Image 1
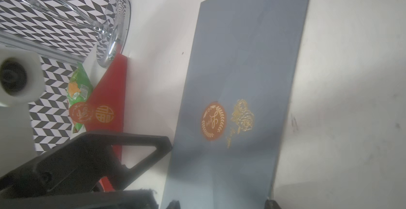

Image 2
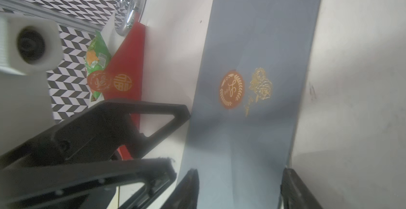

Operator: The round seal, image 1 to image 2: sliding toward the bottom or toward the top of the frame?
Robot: Toward the top
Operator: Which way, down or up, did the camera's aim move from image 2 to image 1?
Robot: Up
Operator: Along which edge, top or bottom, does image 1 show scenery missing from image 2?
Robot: Top
